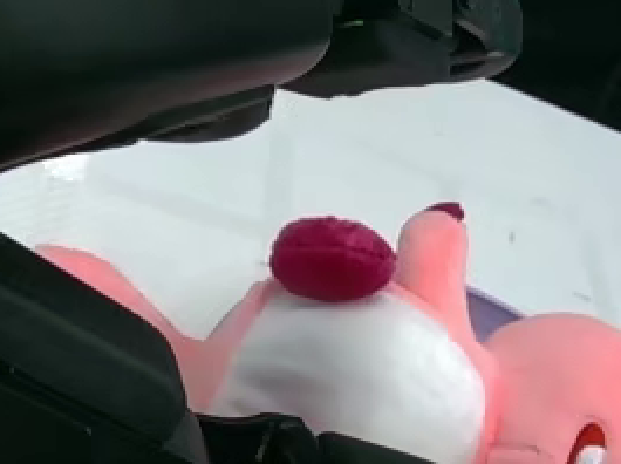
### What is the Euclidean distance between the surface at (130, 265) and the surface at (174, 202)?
4.7 cm

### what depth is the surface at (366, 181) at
46.1 cm

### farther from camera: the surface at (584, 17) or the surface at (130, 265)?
The surface at (584, 17)

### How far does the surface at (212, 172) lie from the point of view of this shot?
41.9 cm

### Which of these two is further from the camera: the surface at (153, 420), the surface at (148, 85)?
The surface at (153, 420)

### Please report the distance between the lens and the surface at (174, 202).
39.5 cm

